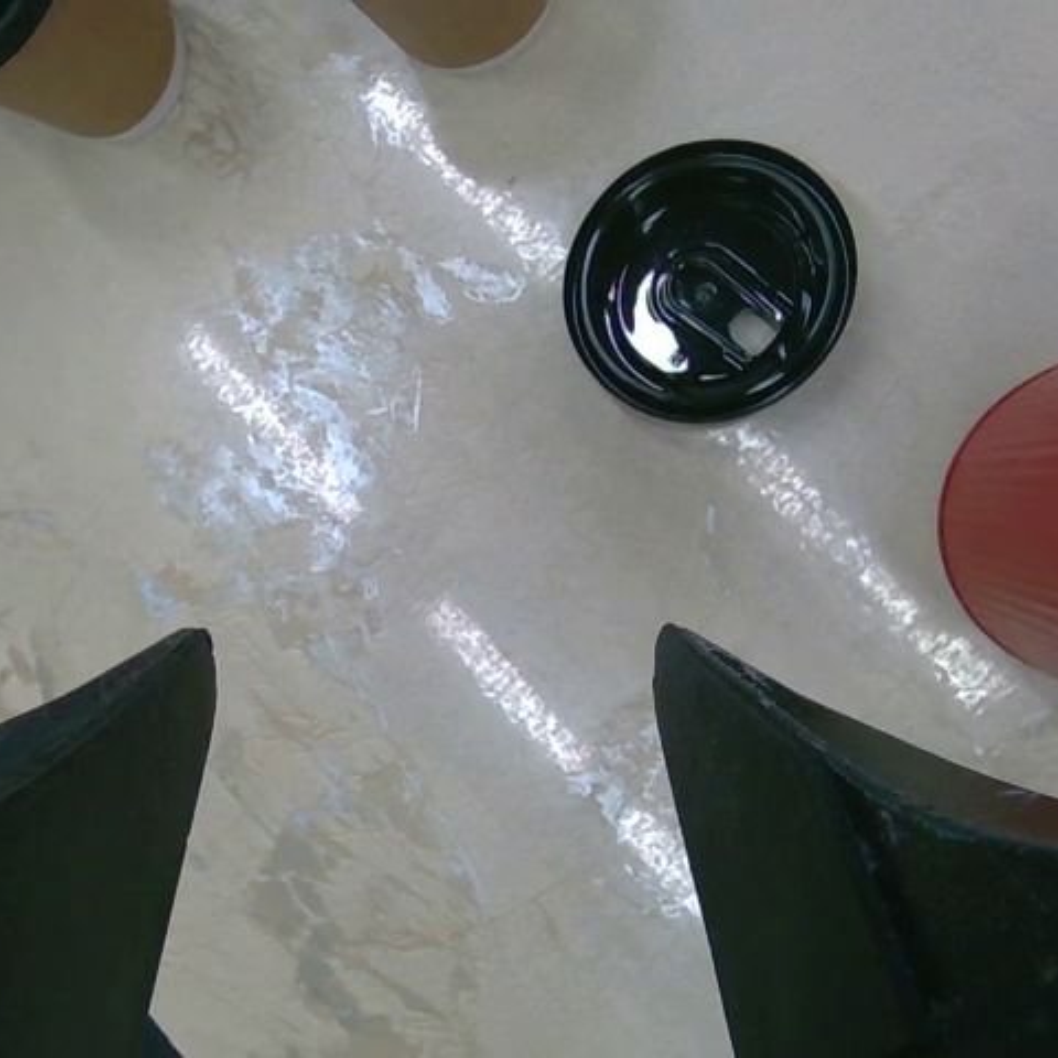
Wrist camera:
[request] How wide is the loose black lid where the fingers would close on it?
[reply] 9.0 cm.
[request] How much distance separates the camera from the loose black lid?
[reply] 28.7 cm.
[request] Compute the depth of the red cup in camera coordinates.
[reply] 19.6 cm.
